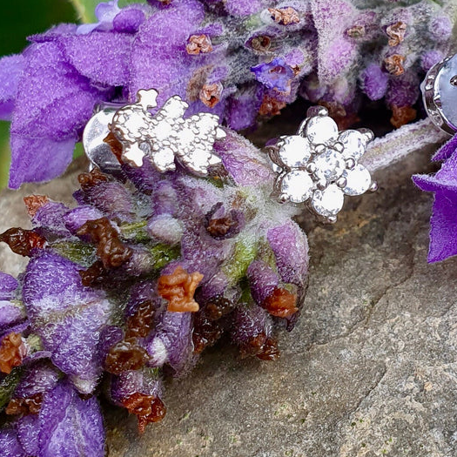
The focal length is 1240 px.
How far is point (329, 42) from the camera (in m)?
0.10
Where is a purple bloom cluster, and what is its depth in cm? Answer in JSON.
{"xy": [268, 30], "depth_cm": 10.1}
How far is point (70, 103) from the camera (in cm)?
10.3
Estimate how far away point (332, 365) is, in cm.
10.1
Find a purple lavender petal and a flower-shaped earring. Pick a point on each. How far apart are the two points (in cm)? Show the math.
Purple lavender petal: at (66, 316), depth ≈ 9.1 cm
Flower-shaped earring: at (320, 164), depth ≈ 9.9 cm
Difference across the image ≈ 2.1 cm
Depth difference = 9.9 - 9.1 = 0.8 cm
Total distance = sqrt(difference across the image^2 + depth difference^2) = sqrt(2.1^2 + 0.8^2) = 2.2 cm
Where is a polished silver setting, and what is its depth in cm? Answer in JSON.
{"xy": [165, 135], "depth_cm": 9.4}
